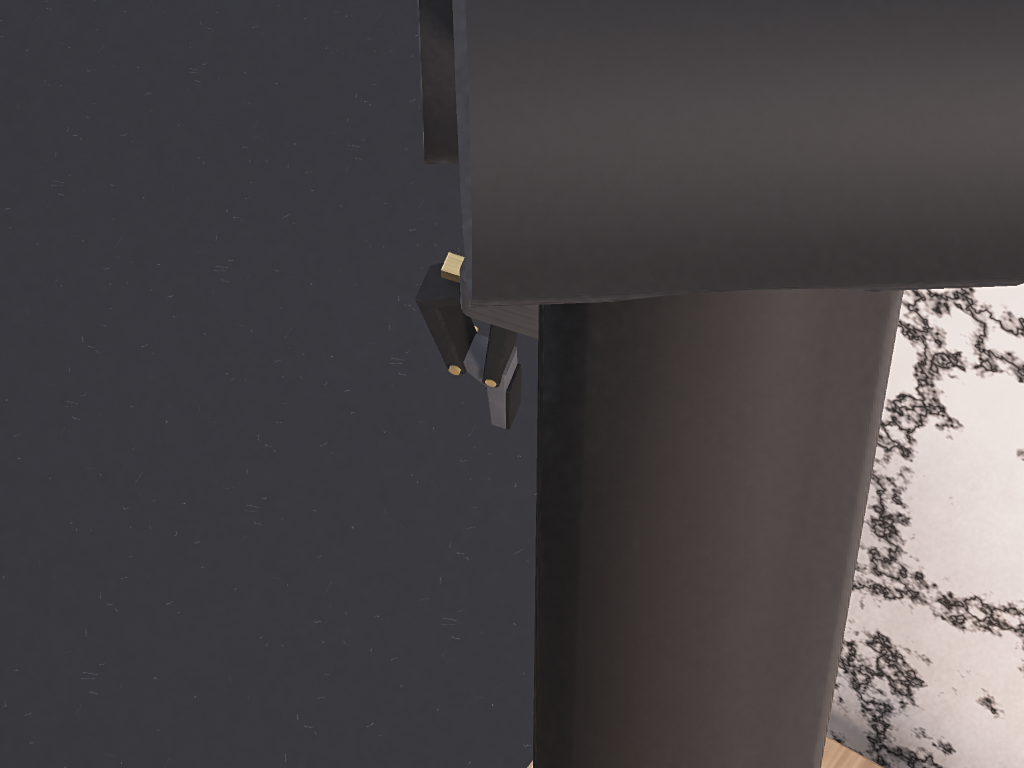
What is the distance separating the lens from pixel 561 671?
428 millimetres

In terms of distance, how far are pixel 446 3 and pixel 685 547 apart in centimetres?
23.1

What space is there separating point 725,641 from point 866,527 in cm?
50.4

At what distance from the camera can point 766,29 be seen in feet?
0.982

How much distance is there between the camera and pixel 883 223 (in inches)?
12.40

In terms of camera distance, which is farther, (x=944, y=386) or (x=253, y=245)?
(x=253, y=245)

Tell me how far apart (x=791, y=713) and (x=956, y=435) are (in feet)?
1.362

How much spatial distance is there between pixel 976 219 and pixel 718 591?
3.95 inches

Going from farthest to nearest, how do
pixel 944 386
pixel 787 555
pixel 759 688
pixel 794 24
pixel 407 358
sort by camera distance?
pixel 407 358 > pixel 944 386 > pixel 759 688 > pixel 787 555 > pixel 794 24

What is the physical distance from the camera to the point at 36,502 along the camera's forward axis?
2099mm

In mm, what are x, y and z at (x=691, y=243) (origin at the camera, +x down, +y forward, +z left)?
(-21, 317, -27)

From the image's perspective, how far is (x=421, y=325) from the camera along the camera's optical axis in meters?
2.262

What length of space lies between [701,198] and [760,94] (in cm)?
1.8

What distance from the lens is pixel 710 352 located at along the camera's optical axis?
0.346 metres

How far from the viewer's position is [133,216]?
2.372 metres

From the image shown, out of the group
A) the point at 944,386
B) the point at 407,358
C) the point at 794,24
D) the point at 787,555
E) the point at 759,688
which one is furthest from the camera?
the point at 407,358

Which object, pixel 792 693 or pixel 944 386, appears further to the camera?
pixel 944 386

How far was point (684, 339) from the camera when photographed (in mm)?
345

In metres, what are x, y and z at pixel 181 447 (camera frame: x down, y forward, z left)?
(0.065, 2.147, 0.338)

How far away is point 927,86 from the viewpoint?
302mm

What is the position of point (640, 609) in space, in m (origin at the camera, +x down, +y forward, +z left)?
(0.042, 0.394, -0.024)

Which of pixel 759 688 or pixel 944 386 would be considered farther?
pixel 944 386

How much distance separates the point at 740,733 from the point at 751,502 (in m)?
0.069
